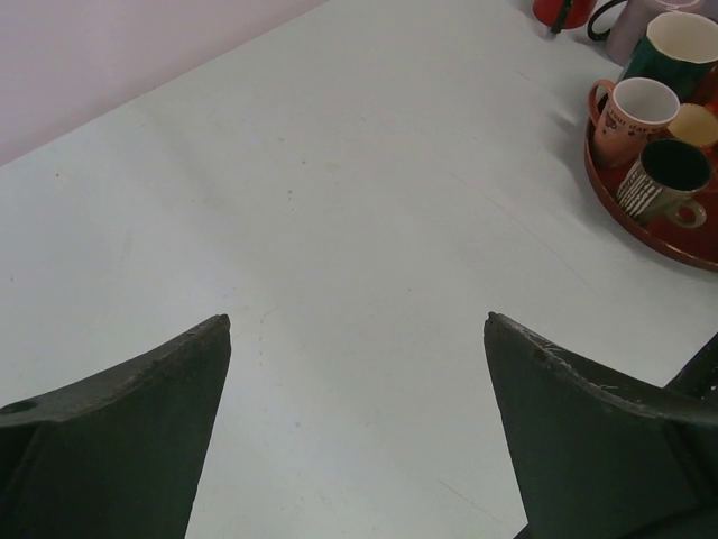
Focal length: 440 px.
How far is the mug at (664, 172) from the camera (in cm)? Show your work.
Actual size ≈ 7.8 cm
Edge pixels: (660, 215), (668, 139)
Size in pixels = sqrt((668 - 660)^2 + (215 - 139)^2) = 76 px
Depth = focal length * actual size / size in pixels = 440 * 7.8 / 76 = 45.2 cm
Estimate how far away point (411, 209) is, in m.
0.53
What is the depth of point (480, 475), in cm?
40.0
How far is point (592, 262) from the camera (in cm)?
49.0
